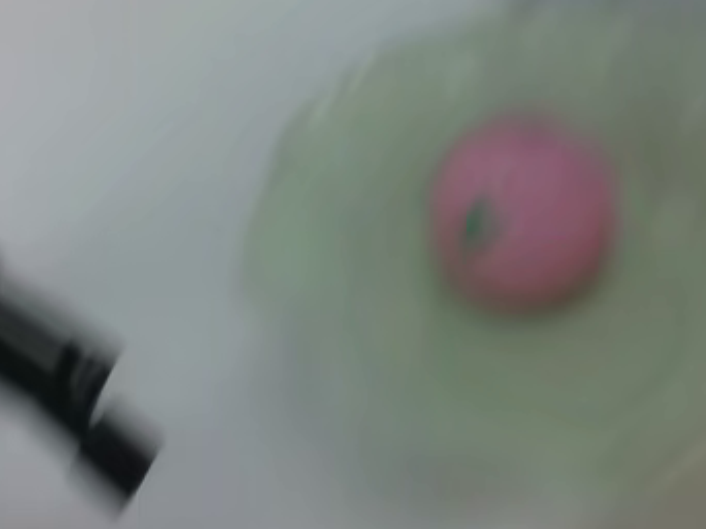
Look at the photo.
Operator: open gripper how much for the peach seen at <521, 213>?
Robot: 7.0 cm.
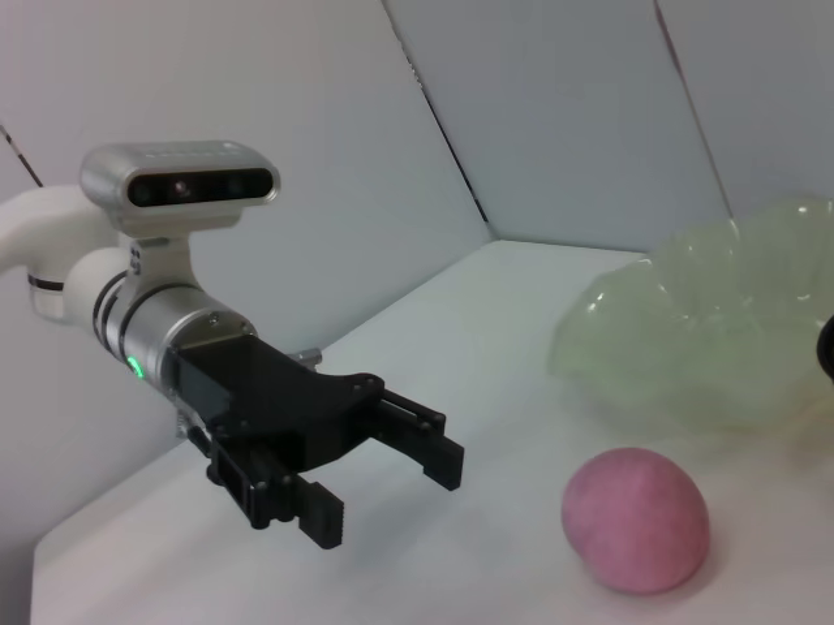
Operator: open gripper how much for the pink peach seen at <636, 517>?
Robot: 6.5 cm.
